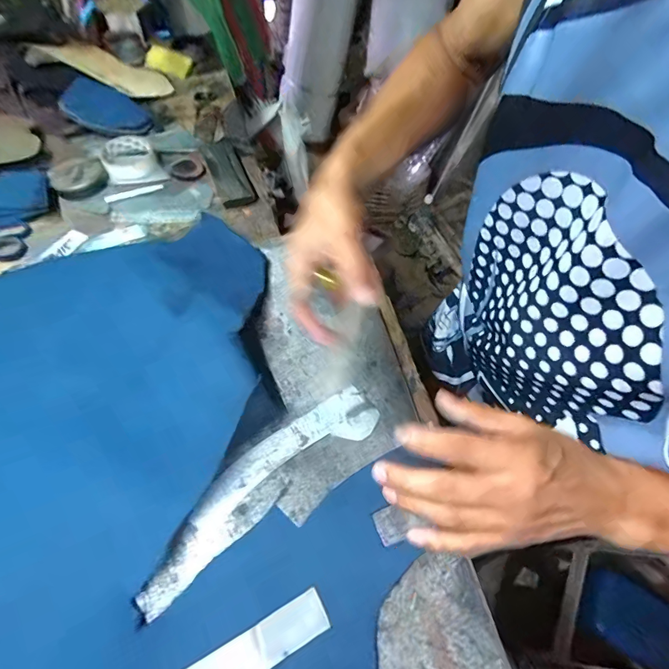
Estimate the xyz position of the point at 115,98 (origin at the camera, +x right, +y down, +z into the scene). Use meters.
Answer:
(-0.423, -0.456, 0.747)

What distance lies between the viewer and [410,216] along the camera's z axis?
1.649m

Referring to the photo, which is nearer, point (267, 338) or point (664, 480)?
point (664, 480)

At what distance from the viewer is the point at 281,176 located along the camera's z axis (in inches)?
41.32

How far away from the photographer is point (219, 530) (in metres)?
0.371

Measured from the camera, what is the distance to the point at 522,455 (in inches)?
9.45

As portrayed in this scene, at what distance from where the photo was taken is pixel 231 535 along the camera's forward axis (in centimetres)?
36.9

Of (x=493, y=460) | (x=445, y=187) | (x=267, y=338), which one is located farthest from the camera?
(x=445, y=187)

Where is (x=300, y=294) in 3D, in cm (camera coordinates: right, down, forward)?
(-2.9, -3.4, 32.8)

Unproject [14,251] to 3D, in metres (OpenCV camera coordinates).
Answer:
(-0.458, -0.119, 0.553)

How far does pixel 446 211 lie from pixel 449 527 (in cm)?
163.1

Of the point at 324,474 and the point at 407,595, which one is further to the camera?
the point at 324,474

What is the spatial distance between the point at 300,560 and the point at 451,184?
5.341ft

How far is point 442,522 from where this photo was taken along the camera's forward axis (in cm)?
25.4

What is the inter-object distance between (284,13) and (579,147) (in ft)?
8.820

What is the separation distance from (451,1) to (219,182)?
5.125 ft

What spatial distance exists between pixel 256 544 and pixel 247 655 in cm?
8.1

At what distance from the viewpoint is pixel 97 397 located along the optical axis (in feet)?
1.488

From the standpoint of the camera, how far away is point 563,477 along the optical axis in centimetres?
24.2

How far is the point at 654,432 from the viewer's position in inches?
9.60

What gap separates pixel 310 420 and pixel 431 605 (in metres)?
0.201

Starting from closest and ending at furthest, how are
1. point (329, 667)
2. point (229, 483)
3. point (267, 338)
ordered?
point (329, 667) < point (229, 483) < point (267, 338)
